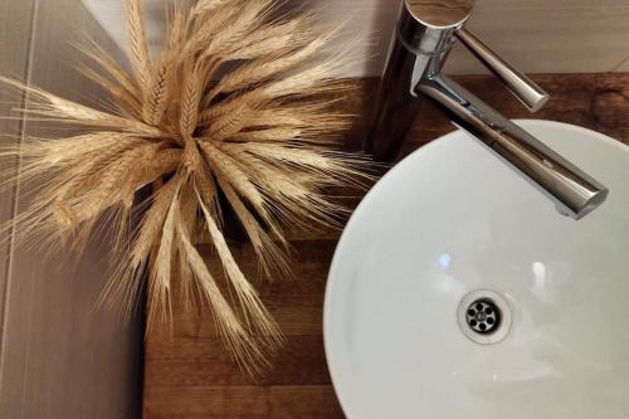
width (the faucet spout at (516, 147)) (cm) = 2.8
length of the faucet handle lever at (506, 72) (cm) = 9.1
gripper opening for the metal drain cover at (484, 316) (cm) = 6.2
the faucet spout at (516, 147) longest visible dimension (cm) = 17.4
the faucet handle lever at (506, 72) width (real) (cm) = 1.4
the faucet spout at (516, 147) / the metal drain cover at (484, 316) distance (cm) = 29.2
